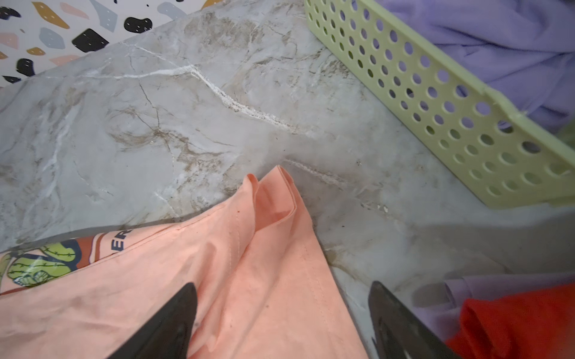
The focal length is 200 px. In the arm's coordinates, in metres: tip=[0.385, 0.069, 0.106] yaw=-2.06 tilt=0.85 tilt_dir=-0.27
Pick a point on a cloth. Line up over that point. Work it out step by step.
Cloth: pixel (272, 310)
Going straight down, the gripper lands at: (306, 276)
Error right in the image ≈ -0.030 m
Error up in the image ≈ -0.025 m
Image right, in the arm's axes = (cos(yaw), sin(yaw)) = (cos(-2.06), sin(-2.06)) = (-0.470, -0.883)
Image up, in the arm's axes = (-sin(yaw), cos(yaw)) = (0.883, -0.470)
Move = error right × image right + error up × image up = -0.030 × (-0.470, -0.883) + (-0.025) × (0.883, -0.470) = (-0.008, 0.038) m
Goal = tip + move = (0.385, 0.069) + (-0.008, 0.038) = (0.377, 0.107) m
Length of the move = √((-0.008)² + 0.038²) = 0.039 m
Lined up to begin with (within 0.02 m)? 0.039 ≥ 0.02, so no
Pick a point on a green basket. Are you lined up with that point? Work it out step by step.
Green basket: pixel (514, 165)
Going straight down, the gripper lands at: (306, 276)
Error right in the image ≈ 0.135 m
Error up in the image ≈ 0.062 m
Image right, in the arm's axes = (cos(yaw), sin(yaw)) = (cos(-2.06), sin(-2.06)) = (-0.470, -0.883)
Image up, in the arm's axes = (-sin(yaw), cos(yaw)) = (0.883, -0.470)
Move = error right × image right + error up × image up = 0.135 × (-0.470, -0.883) + 0.062 × (0.883, -0.470) = (-0.009, -0.148) m
Goal = tip + move = (0.385, 0.069) + (-0.009, -0.148) = (0.376, -0.079) m
Length of the move = √((-0.009)² + (-0.148)²) = 0.148 m
Lined up (within 0.02 m)? 0.148 ≥ 0.02, so no
